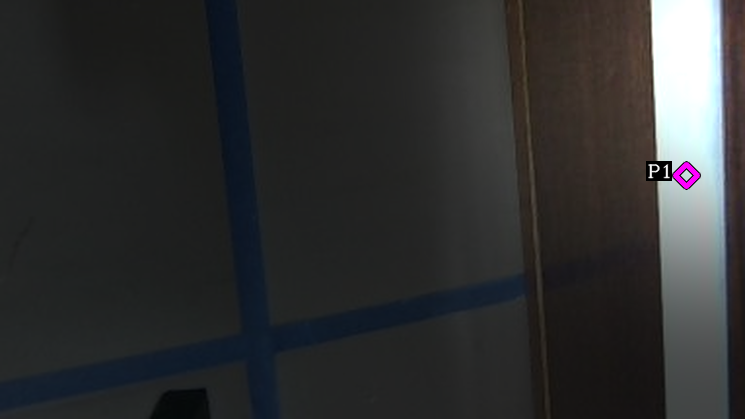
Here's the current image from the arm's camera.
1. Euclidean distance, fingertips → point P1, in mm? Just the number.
58
